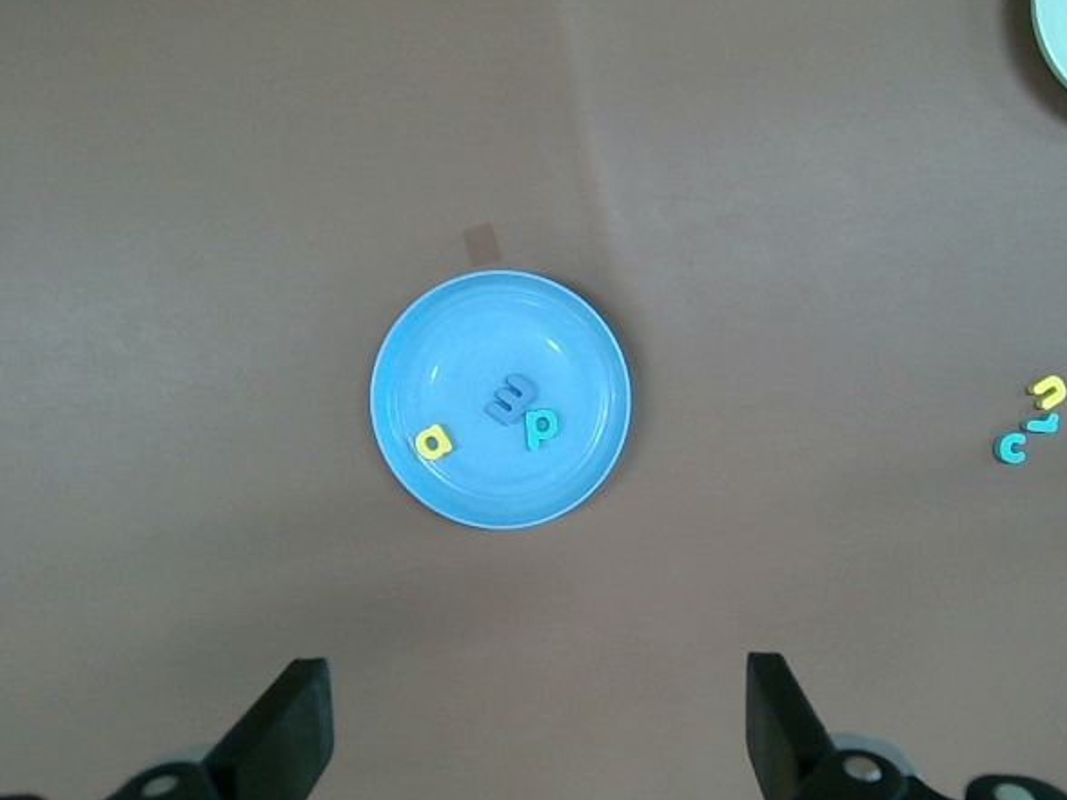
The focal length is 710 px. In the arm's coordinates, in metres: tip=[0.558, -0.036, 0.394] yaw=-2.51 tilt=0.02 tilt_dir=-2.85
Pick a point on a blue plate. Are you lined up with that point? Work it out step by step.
Blue plate: pixel (489, 334)
Where the gripper would land: (562, 434)
Error right in the image ≈ -0.056 m
Error up in the image ≈ 0.079 m
Image right, in the arm's axes = (cos(yaw), sin(yaw)) = (cos(-2.51), sin(-2.51)) = (-0.807, -0.590)
Image up, in the arm's axes = (-sin(yaw), cos(yaw)) = (0.590, -0.807)
Move = error right · image right + error up · image up = -0.056 · (-0.807, -0.590) + 0.079 · (0.590, -0.807) = (0.092, -0.031) m
Goal = tip + move = (0.558, -0.036) + (0.092, -0.031) = (0.650, -0.067) m
Length of the move = √(0.092² + (-0.031)²) = 0.097 m
Lined up (within 0.02 m)? 0.097 ≥ 0.02, so no
